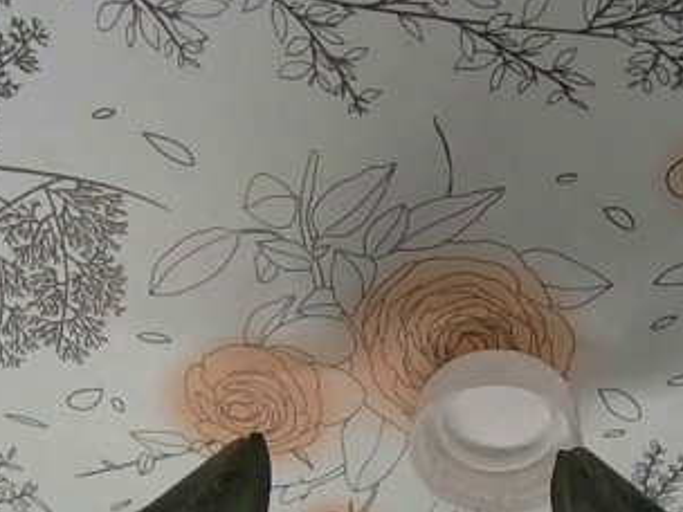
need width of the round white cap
30 mm.
